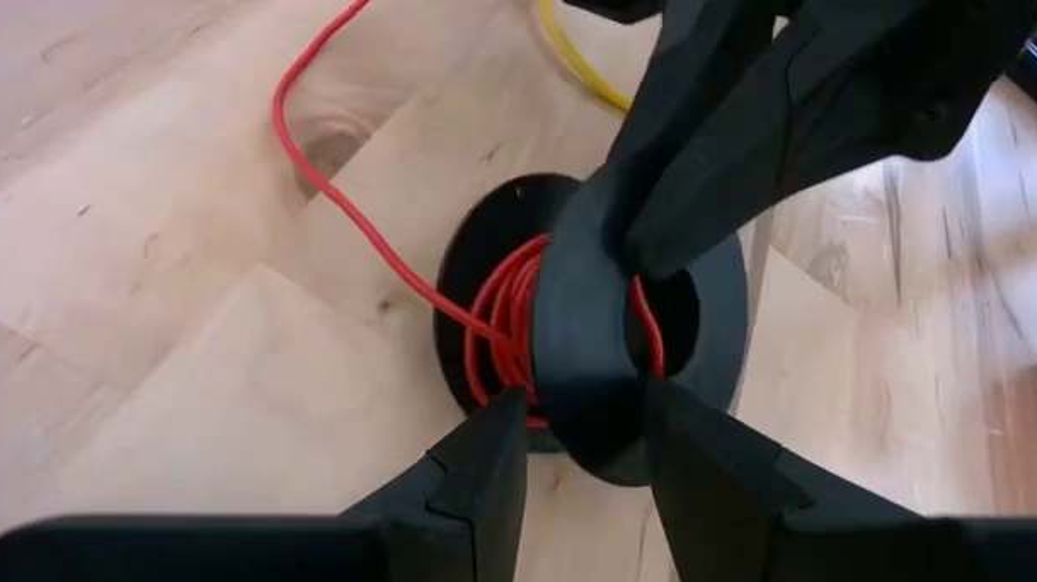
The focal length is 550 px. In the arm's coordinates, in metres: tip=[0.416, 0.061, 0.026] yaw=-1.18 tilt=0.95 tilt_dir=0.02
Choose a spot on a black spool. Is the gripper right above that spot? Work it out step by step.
Black spool: pixel (705, 342)
Spot straight below the gripper: (581, 407)
Gap right in the image ≈ 0.028 m
Gap up in the image ≈ 0.016 m
Image right, in the arm's axes = (cos(yaw), sin(yaw)) = (cos(-1.18), sin(-1.18)) = (0.381, -0.925)
Image up, in the arm's axes = (-sin(yaw), cos(yaw)) = (0.925, 0.381)
Move = gap right · image right + gap up · image up = 0.028 · (0.381, -0.925) + 0.016 · (0.925, 0.381) = (0.025, -0.020) m
Goal = tip + move = (0.416, 0.061) + (0.025, -0.020) = (0.441, 0.041) m
Distance to move = √(0.025² + (-0.020)²) = 0.032 m
Lined up (within 0.02 m)? 0.032 ≥ 0.02, so no
